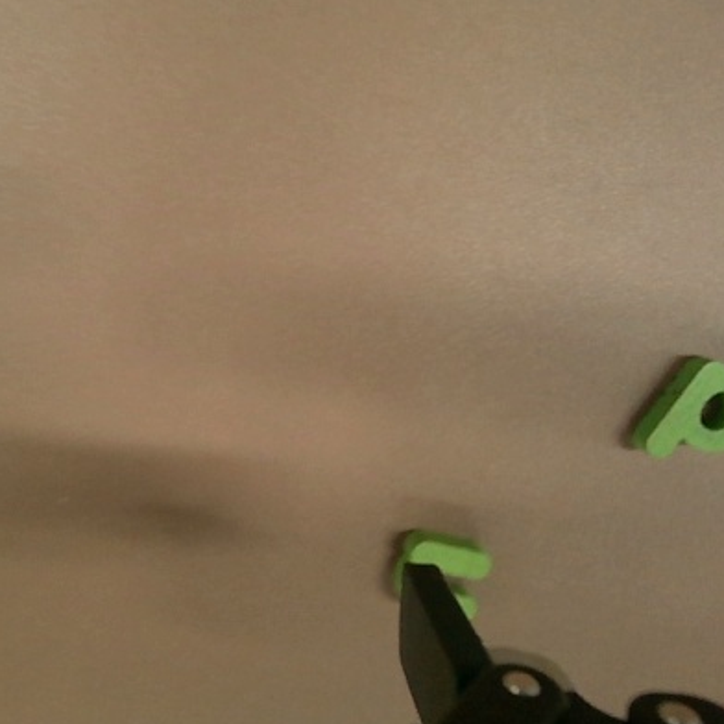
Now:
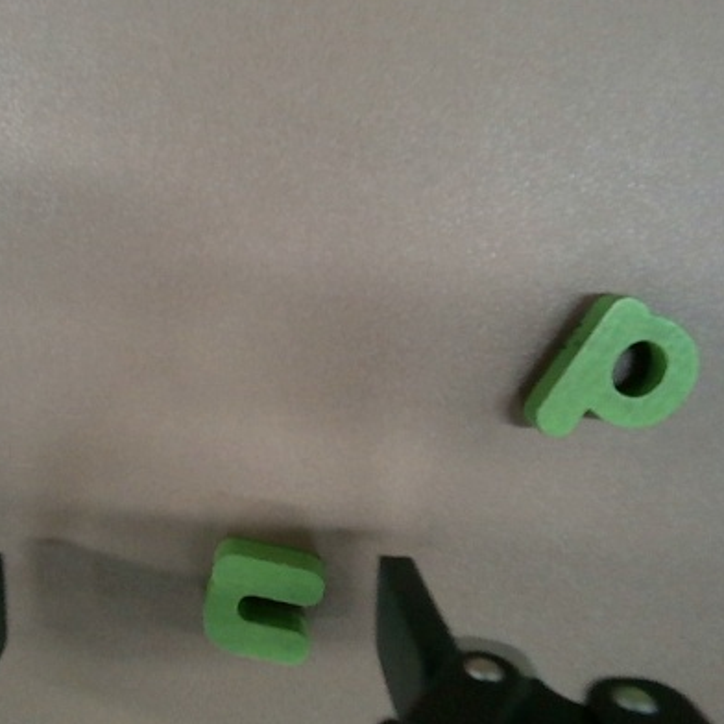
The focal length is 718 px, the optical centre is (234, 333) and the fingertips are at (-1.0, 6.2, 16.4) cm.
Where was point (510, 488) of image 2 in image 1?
[622, 491]
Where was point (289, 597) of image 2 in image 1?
[463, 572]
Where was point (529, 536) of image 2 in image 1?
[633, 527]
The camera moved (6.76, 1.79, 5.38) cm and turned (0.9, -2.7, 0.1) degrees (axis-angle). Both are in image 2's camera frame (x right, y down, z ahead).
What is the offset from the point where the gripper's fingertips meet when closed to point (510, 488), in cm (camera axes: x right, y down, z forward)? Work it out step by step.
Match in image 1: (622, 491)
Lens distortion: small
Corrected for the turn = (622, 491) rotated by (-0.9, 2.7, -0.1) degrees = (669, 507)
Parallax in x = 669 - 510 = 159 px
Pixels from centre = 669 - 234 = 435 px
Depth = (focal length · move right - pixels from centre · move ahead) / parallax = (718 · 6.76 - 435 · 5.38) / 159 = (4853.68 - 2340.3) / 159 = 2513.38 / 159 = 15.8 cm
Right of the camera = (x - centre x) · depth / focal length = (510 - 234) · 15.8 / 718 = 6.1 cm
Down from the camera = (y - centre y) · depth / focal length = (488 - 333) · 15.8 / 718 = 3.4 cm
Offset = (right, down, depth) - fingertips = (6.1, 3.4, 15.8) - (-1.0, 6.2, 16.4) = (7.1, -2.8, -0.6) cm
Between the fingers? no
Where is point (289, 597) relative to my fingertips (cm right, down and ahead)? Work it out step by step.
Match in image 1: (463, 572)
Lens distortion: small
Corrected for the turn = (463, 572) rotated by (-0.9, 2.7, -0.1) degrees = (503, 588)
Parallax in x = 503 - 289 = 214 px
Pixels from centre = 503 - 234 = 269 px
Depth = (focal length · move right - pixels from centre · move ahead) / parallax = (718 · 6.76 - 269 · 5.38) / 214 = (4853.68 - 1447.22) / 214 = 3406.46 / 214 = 15.9 cm
Right of the camera = (x - centre x) · depth / focal length = (289 - 234) · 15.9 / 718 = 1.2 cm
Down from the camera = (y - centre y) · depth / focal length = (597 - 333) · 15.9 / 718 = 5.8 cm
Offset = (right, down, depth) - fingertips = (1.2, 5.8, 15.9) - (-1.0, 6.2, 16.4) = (2.2, -0.4, -0.5) cm
Between the fingers? maybe
